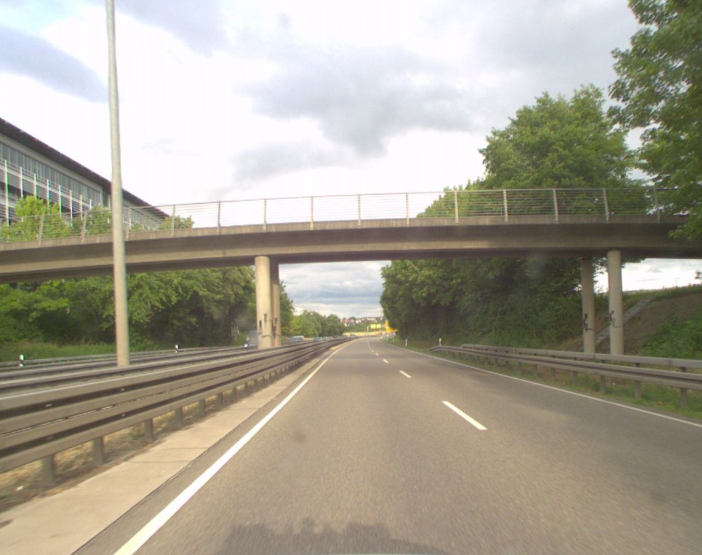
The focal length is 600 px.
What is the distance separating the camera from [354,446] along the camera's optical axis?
792 cm

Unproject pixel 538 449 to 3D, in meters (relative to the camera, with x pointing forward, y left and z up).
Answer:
(7.54, -2.43, -2.20)

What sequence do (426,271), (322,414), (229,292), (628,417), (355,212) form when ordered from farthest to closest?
(229,292)
(426,271)
(355,212)
(322,414)
(628,417)

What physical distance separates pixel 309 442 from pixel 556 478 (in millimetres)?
3576

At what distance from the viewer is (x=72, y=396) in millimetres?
6256

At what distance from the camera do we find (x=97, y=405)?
261 inches

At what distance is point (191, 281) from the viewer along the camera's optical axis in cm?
4715

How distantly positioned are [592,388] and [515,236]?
7846 mm

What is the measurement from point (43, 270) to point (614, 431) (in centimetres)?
2351

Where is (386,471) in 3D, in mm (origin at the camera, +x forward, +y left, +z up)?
(6487, -393, -2142)

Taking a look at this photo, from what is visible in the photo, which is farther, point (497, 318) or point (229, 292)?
point (229, 292)

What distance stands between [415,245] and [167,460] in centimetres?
1745

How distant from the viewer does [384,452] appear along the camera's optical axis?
7.42 metres

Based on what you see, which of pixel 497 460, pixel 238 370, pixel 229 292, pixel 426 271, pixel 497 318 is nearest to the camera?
pixel 497 460

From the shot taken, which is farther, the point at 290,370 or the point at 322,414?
the point at 290,370

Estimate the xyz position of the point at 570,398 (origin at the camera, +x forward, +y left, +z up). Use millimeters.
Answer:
(13395, -5001, -2740)

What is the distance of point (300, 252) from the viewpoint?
24.1 m

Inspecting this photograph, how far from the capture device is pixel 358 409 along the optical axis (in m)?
11.8

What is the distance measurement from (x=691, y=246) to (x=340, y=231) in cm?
1348

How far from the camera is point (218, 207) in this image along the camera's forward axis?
2317 centimetres

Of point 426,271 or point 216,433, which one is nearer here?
point 216,433

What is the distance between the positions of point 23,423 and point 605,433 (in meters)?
7.53

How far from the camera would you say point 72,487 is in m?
6.01
